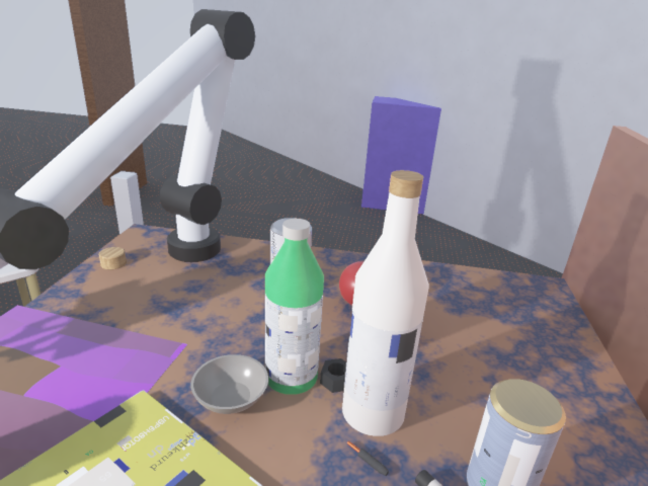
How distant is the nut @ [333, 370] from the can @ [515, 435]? The nut @ [333, 370] lies at a distance from the can @ [515, 435] of about 10.2 inches.
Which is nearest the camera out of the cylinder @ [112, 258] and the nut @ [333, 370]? For the cylinder @ [112, 258] versus the nut @ [333, 370], closer to the camera is the nut.
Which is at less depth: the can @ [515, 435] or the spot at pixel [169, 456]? Depth-wise, of the can @ [515, 435] and the spot at pixel [169, 456], the nearer is the can @ [515, 435].
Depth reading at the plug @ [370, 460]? The estimated depth of the plug @ [370, 460] from the camera is 19.4 inches.
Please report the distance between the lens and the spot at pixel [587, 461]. The spot at pixel [587, 461] has a depth from the camera of 20.4 inches.
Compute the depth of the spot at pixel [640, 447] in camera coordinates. The z-distance from the camera to the spot at pixel [640, 447] is 21.2 inches.
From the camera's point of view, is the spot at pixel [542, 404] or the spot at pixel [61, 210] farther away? Of the spot at pixel [61, 210] and the spot at pixel [542, 404], the more remote from the camera is the spot at pixel [61, 210].
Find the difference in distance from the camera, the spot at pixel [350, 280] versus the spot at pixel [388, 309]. The camera's distance to the spot at pixel [350, 280] is greater than its distance to the spot at pixel [388, 309] by 10.8 inches.
